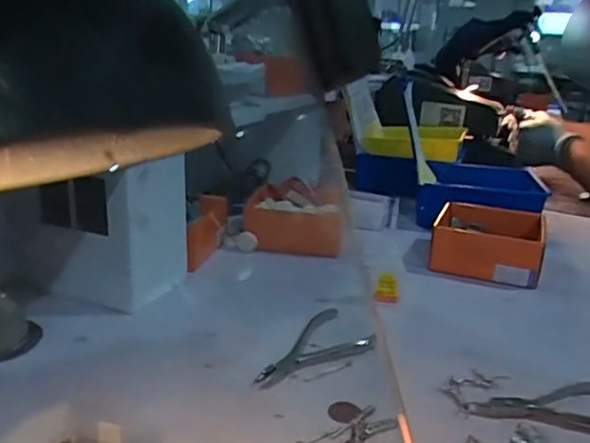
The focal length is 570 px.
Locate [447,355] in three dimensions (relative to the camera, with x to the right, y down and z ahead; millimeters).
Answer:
(127, 111, 470)

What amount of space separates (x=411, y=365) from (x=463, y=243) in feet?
0.721

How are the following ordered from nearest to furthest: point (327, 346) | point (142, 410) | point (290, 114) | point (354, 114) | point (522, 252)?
point (142, 410) → point (327, 346) → point (522, 252) → point (290, 114) → point (354, 114)

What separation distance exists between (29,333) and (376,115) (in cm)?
82.8

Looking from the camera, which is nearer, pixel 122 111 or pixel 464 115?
pixel 122 111

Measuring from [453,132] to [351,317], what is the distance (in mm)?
585

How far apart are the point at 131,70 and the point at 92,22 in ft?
0.229

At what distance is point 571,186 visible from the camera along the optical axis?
1204 millimetres

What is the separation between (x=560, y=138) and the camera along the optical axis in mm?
1069

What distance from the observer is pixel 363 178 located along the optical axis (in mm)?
1106

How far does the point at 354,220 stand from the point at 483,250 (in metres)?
0.210

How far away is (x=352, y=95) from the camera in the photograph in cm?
102.5

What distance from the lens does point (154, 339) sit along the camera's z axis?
0.475m

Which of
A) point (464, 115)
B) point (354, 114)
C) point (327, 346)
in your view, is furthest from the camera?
point (464, 115)

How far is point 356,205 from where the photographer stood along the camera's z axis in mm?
794

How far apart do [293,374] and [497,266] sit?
1.005 feet

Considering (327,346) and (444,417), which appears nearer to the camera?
(444,417)

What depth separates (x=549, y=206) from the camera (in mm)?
921

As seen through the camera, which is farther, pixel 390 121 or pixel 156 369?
pixel 390 121

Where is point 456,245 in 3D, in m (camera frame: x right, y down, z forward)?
(0.181, 0.027, 0.634)

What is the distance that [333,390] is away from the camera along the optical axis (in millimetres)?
412

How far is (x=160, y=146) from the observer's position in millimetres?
736

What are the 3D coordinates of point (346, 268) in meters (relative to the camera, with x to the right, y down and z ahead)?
(0.058, 0.053, 0.645)
